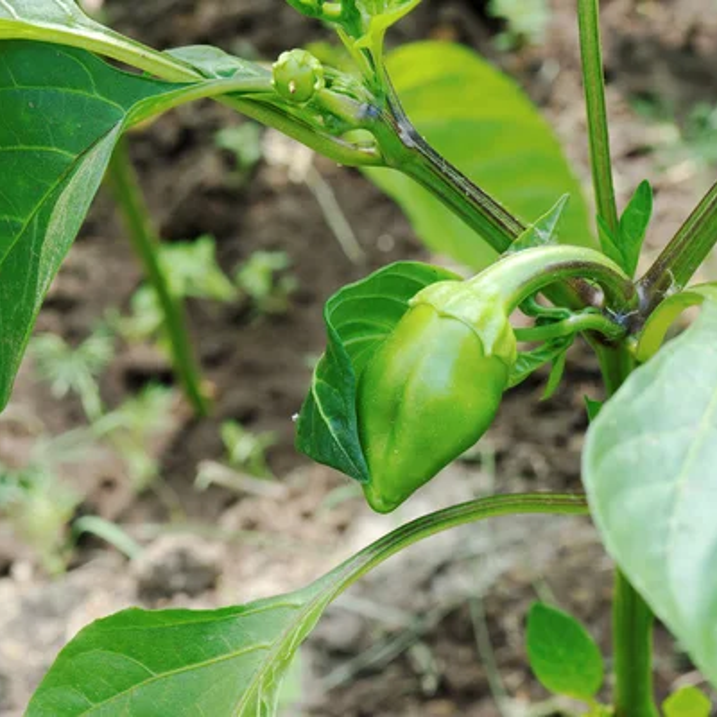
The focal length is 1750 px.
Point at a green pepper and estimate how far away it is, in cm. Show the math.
Pixel: (432, 388)
Edge pixels: (373, 508), (479, 293)
Apparent span = √((479 - 373)² + (508 - 293)²) = 240 px
True span ≈ 4.0 cm
Distance from the camera = focal length · true span / apparent span = 1750 · 4.0 / 240 = 29.2 cm
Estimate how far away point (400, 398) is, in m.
0.294
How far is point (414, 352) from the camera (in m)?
0.292
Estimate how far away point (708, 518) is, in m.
0.260
